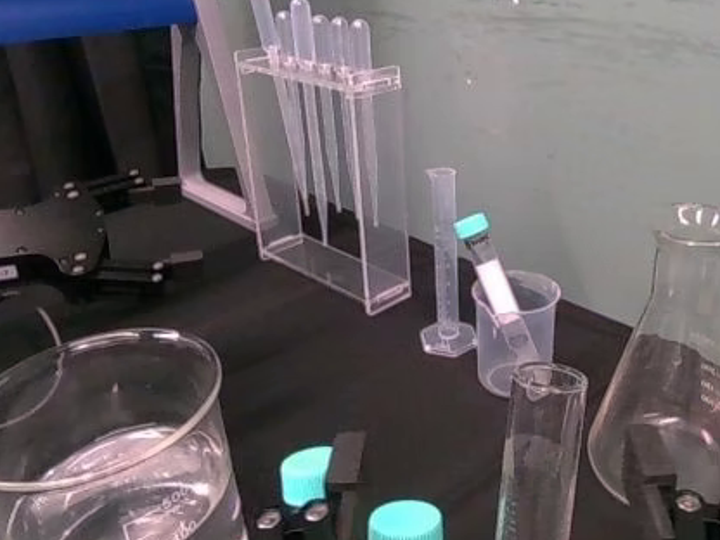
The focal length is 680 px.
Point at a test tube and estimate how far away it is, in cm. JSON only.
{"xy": [540, 464], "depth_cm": 16.0}
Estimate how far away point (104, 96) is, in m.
0.91
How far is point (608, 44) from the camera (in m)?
0.76
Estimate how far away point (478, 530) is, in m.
0.35
